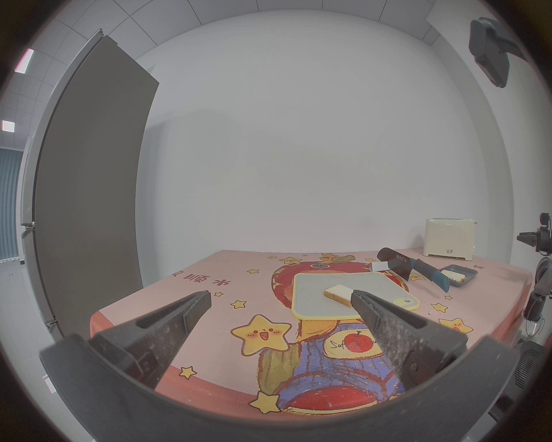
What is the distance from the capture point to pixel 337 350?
5.89 inches

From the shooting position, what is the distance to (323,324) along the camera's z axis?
20.9cm

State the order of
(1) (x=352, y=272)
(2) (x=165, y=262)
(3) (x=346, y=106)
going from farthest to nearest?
(2) (x=165, y=262)
(3) (x=346, y=106)
(1) (x=352, y=272)

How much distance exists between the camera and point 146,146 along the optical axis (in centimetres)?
74.4

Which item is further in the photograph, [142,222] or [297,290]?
[142,222]

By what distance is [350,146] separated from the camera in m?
0.649

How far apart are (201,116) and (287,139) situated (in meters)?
0.521

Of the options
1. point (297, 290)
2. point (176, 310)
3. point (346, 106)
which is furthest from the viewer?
point (346, 106)

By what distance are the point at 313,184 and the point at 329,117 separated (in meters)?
0.371

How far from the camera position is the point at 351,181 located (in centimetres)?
65.6

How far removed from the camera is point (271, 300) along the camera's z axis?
28.8 centimetres

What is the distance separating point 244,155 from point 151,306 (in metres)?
0.688

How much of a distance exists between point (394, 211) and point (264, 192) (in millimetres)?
652

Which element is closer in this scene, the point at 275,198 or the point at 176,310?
the point at 176,310

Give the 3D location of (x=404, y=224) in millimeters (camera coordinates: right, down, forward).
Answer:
(659, 16, 636)

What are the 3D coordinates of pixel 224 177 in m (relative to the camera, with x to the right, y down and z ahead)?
(-0.253, -0.214, 0.706)

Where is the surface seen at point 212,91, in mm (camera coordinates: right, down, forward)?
(-383, -781, 696)

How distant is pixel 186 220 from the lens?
2.393ft

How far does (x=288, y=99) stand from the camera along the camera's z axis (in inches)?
26.07

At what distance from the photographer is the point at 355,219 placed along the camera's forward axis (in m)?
0.660

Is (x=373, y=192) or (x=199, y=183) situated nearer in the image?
(x=373, y=192)

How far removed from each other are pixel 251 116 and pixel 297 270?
754 mm

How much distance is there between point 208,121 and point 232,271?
788 millimetres
